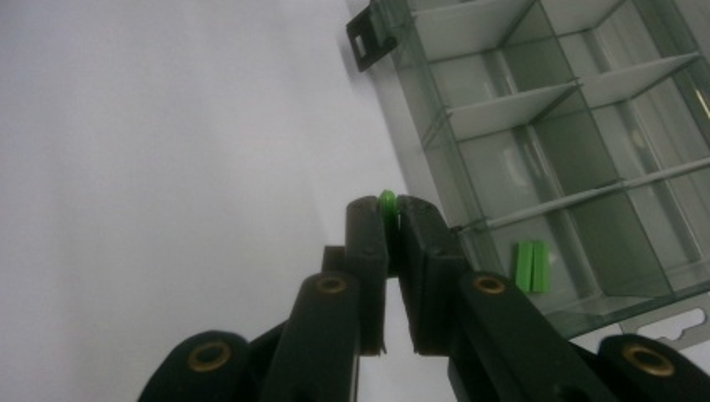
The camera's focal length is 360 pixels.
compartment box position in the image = (536, 151)
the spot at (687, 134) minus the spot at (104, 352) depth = 4 centimetres.
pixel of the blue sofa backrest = No blue sofa backrest in view.
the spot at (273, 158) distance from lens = 18 centimetres.
